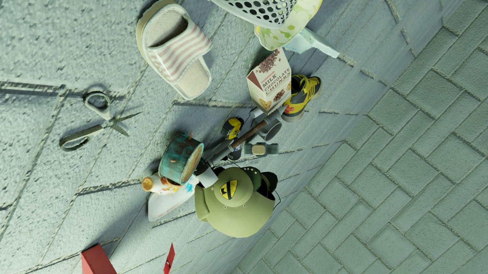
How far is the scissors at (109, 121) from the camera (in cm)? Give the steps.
Edges: (101, 91), (69, 151)
Real size parallel to the image plane ≈ 12.3 cm
Size in the image = √((101 - 69)² + (151 - 91)²) = 68 px
Focal length ≈ 350 px
Distance = focal length · real size / size in the image = 350 · 12.3 / 68 = 63.3 cm
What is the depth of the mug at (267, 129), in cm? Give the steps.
Edges: (256, 117), (275, 135)
Real size parallel to the image plane ≈ 8.7 cm
Size in the image = √((275 - 256)² + (135 - 117)²) = 26 px
Distance = focal length · real size / size in the image = 350 · 8.7 / 26 = 117.1 cm
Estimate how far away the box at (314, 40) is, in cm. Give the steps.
Edges: (290, 40), (339, 54)
Real size parallel to the image plane ≈ 13.3 cm
Size in the image = √((339 - 290)² + (54 - 40)²) = 51 px
Distance = focal length · real size / size in the image = 350 · 13.3 / 51 = 91.3 cm
